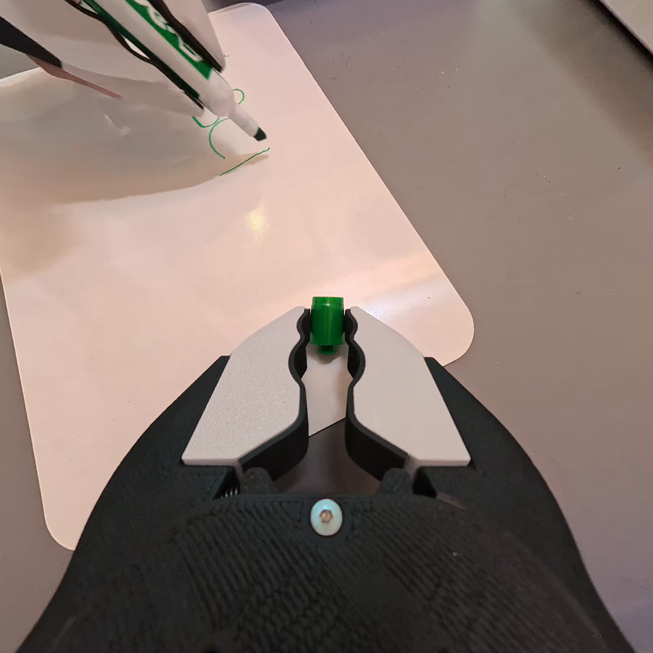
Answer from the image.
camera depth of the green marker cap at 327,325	12.9 centimetres
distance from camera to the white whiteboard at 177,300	15.5 centimetres
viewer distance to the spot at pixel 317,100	19.6 centimetres
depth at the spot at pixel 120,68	12.5 centimetres
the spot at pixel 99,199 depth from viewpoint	17.4 centimetres
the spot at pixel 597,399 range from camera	14.0 centimetres
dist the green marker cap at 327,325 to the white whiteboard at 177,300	9.0 centimetres
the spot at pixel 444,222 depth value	16.9 centimetres
